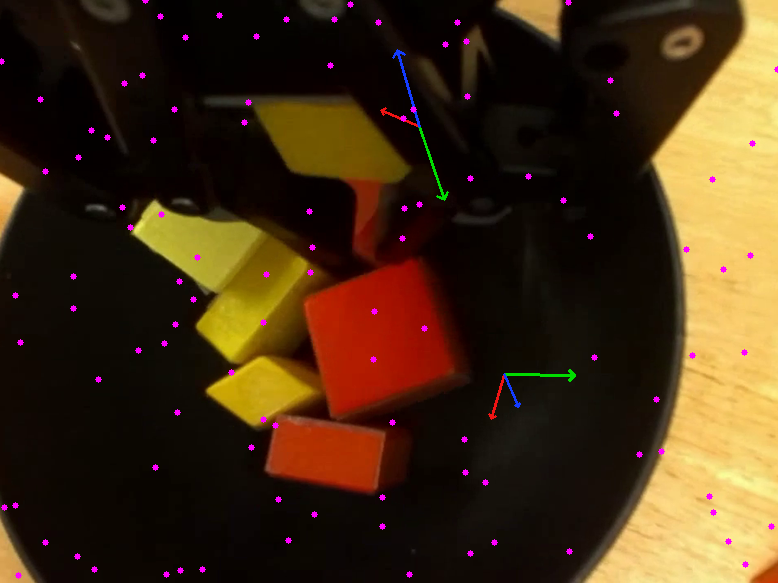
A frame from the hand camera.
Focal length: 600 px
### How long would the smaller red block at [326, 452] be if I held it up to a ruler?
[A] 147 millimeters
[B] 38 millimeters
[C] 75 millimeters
[B]

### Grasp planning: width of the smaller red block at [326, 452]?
17 millimeters

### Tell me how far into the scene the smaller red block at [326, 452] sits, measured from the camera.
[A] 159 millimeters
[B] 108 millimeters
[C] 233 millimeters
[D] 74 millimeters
[A]

